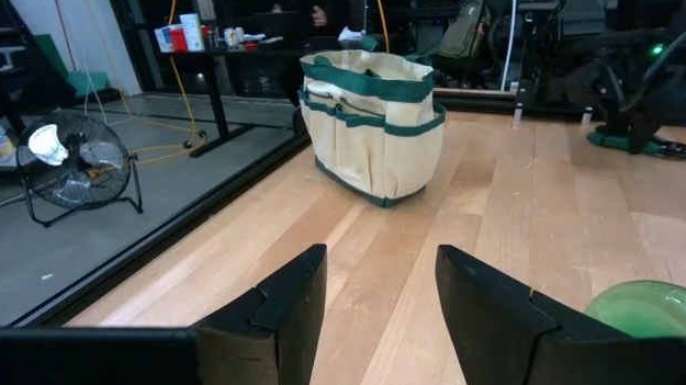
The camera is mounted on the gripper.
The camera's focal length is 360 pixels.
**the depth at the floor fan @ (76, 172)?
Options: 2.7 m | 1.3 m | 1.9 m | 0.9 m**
1.9 m

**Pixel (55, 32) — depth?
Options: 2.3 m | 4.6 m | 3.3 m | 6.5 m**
3.3 m

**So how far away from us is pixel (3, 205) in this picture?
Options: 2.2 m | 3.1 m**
2.2 m

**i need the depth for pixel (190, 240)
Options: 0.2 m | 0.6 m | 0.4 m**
0.4 m

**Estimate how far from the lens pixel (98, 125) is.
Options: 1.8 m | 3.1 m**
1.8 m

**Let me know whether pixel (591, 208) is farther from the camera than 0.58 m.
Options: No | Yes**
No

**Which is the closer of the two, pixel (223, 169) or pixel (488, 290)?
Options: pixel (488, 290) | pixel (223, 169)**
pixel (488, 290)

